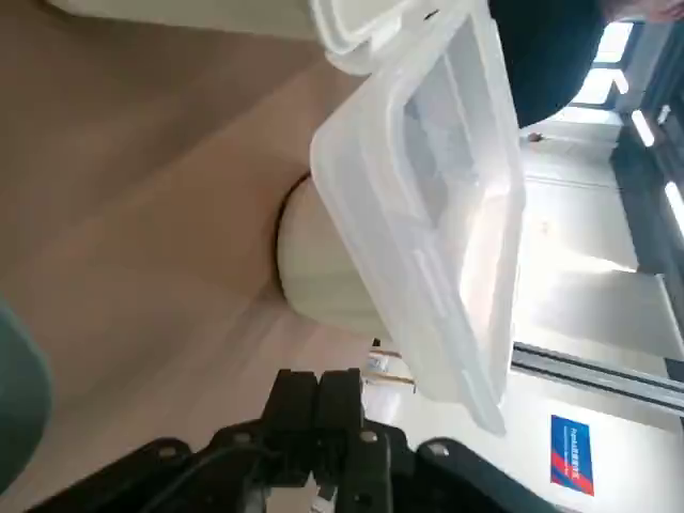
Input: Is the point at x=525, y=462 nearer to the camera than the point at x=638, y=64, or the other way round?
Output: The point at x=525, y=462
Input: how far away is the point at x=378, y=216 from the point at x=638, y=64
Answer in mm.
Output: 6754 millimeters
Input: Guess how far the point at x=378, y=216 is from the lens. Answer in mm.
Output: 123 millimeters
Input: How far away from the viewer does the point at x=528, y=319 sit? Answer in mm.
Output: 4526 millimeters
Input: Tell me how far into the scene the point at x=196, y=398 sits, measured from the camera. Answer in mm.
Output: 258 millimeters
